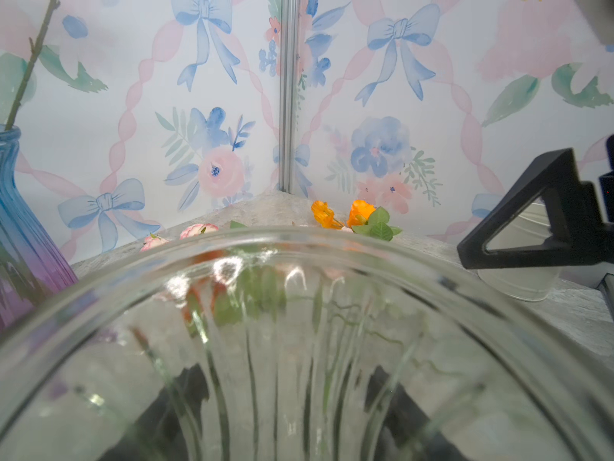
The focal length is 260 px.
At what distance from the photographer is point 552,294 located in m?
0.446

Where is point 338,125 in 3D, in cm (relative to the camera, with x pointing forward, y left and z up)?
(70.9, -7.9, 26.2)

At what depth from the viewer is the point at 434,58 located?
21.76 inches

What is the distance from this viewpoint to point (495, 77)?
1.675 ft

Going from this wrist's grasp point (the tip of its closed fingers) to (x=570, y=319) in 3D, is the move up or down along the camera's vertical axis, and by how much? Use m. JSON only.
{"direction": "down", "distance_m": 0.064}

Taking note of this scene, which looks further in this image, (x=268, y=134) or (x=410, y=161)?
(x=268, y=134)

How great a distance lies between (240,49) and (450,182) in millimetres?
558

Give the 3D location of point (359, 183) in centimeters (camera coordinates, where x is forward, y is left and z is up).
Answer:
(72.4, -13.8, 11.7)

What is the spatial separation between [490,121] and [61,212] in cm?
79.0

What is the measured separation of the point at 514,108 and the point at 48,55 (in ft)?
2.509

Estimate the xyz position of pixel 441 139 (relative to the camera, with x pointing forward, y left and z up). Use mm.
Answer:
(588, -283, 181)

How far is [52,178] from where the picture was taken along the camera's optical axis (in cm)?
37.8

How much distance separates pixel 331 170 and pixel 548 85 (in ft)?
1.443

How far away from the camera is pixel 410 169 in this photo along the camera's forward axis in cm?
64.2

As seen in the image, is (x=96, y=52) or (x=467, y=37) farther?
(x=467, y=37)

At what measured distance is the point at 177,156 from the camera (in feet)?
1.775

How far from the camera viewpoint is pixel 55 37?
13.63 inches

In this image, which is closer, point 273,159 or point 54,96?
point 54,96

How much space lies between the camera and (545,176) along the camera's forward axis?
0.163m

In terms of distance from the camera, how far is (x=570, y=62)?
457 mm

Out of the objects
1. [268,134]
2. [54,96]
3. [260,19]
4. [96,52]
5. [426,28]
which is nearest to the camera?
[54,96]

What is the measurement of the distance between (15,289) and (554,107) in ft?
2.584

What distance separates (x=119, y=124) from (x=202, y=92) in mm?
190

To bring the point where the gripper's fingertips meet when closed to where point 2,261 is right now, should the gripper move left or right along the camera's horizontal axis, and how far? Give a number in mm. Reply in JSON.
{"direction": "left", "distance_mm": 284}

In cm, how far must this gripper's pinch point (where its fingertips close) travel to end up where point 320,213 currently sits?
48.8

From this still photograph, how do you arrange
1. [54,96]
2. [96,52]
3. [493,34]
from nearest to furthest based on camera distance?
1. [54,96]
2. [96,52]
3. [493,34]

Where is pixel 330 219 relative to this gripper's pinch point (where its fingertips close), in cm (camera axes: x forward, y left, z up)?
(48.0, -5.7, 7.5)
